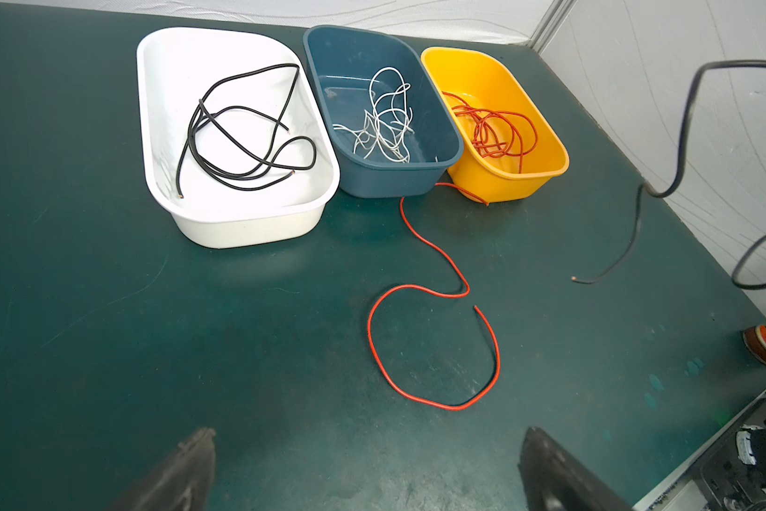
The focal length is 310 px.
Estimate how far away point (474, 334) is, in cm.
34.1
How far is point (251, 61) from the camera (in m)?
0.385
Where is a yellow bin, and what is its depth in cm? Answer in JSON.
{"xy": [469, 75], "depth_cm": 52.4}
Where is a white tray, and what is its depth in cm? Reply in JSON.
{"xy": [185, 57], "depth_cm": 35.5}
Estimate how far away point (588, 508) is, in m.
0.068
